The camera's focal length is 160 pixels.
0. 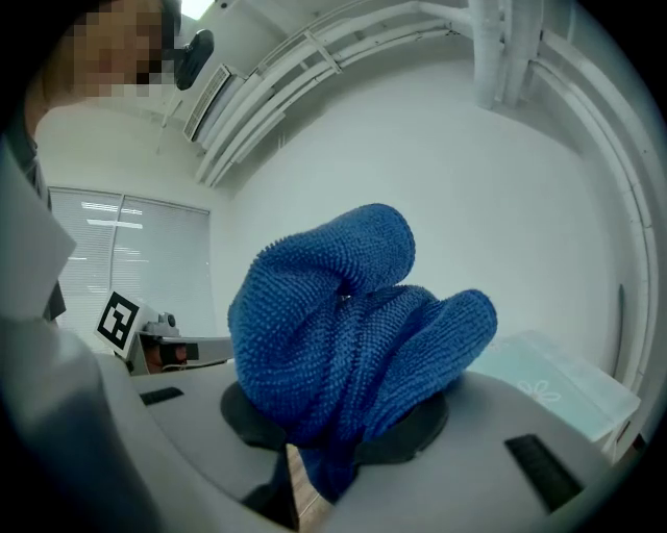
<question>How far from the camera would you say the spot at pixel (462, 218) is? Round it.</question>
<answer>0.6 m</answer>
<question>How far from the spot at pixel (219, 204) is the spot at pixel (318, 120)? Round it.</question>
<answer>1.6 m</answer>
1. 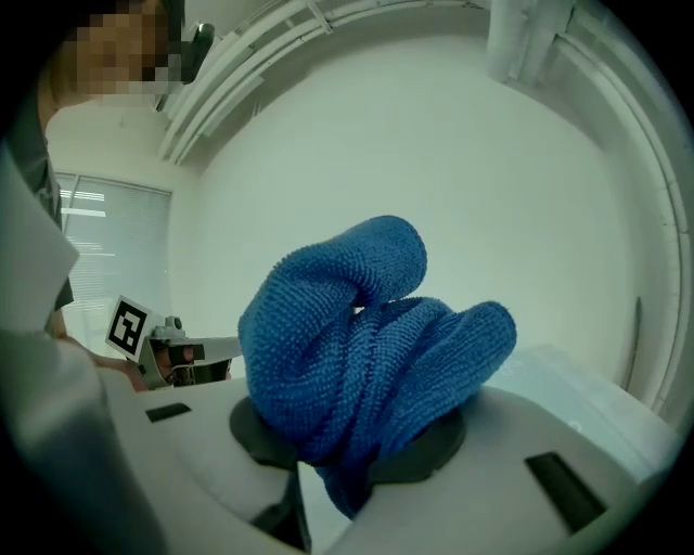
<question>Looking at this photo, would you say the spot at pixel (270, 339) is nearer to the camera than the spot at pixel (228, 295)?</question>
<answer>yes</answer>
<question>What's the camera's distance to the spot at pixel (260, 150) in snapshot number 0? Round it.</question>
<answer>1.6 m</answer>
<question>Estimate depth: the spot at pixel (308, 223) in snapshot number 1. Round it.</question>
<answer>0.7 m</answer>
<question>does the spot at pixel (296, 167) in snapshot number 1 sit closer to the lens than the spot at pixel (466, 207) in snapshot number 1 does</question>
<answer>no</answer>
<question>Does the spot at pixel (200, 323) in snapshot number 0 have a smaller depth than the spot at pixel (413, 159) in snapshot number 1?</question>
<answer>no</answer>
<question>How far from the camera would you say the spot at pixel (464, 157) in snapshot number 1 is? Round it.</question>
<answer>0.5 m</answer>
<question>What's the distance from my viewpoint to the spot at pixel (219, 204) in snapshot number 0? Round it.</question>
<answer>1.7 m</answer>
